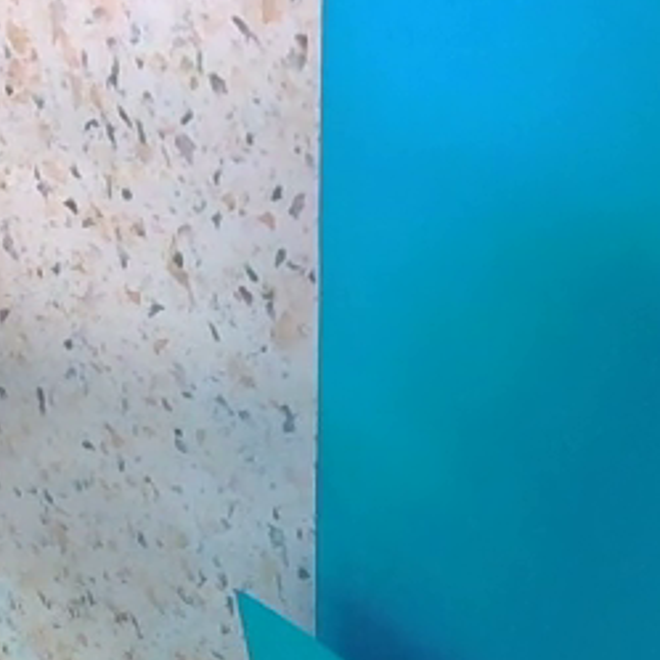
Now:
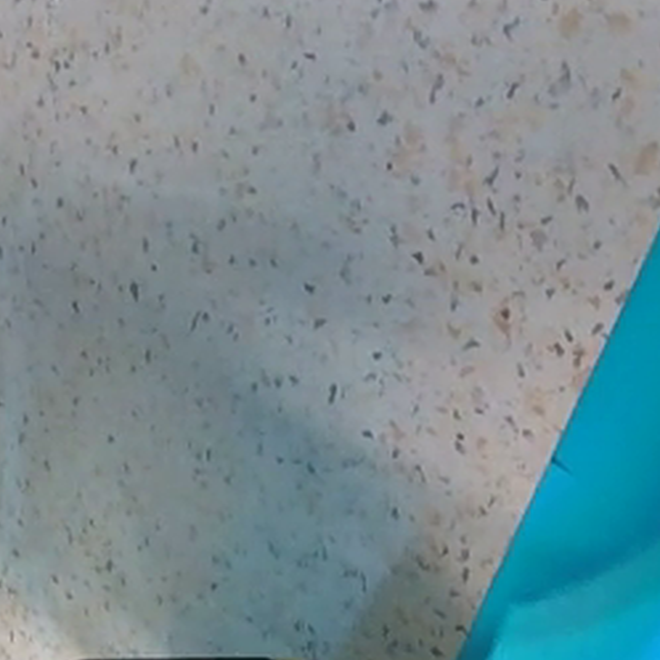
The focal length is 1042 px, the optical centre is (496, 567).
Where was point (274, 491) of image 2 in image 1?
[24, 530]
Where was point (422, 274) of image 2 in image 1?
[82, 226]
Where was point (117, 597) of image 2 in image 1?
out of view
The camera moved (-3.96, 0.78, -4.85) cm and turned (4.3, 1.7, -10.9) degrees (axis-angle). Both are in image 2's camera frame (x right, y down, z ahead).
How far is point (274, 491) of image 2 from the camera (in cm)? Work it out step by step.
Match in image 1: (24, 530)
Lens distortion: small
Without the rotation = (24, 530) rotated by (-4.3, -1.7, 10.9) degrees = (-4, 515)
Shift in x = -4 - 274 = -278 px
Pixels from centre = -4 - 496 = -500 px
Depth = (focal length * move right - pixels from centre * move ahead) / shift = (1042 * (-3.96) - (-500) * (-4.85)) / (-278) = (-4126.32 - 2425) / (-278) = -6551.32 / (-278) = 23.6 cm
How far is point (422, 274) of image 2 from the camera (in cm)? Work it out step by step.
Match in image 1: (82, 226)
Lens distortion: small
Without the rotation = (82, 226) rotated by (-4.3, -1.7, 10.9) degrees = (121, 234)
Shift in x = 121 - 422 = -301 px
Pixels from centre = 121 - 496 = -375 px
Depth = (focal length * move right - pixels from centre * move ahead) / shift = (1042 * (-3.96) - (-375) * (-4.85)) / (-301) = (-4126.32 - 1818.75) / (-301) = -5945.07 / (-301) = 19.8 cm
